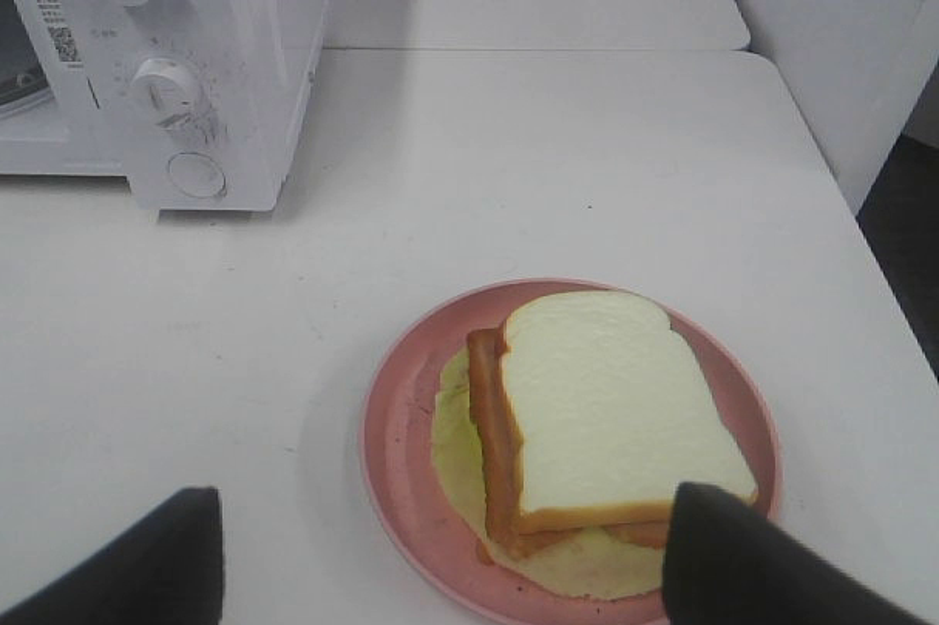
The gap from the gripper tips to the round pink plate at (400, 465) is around 11in.
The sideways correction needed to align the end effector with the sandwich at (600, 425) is 3in right.
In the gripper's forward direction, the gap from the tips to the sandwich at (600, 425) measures 9in.
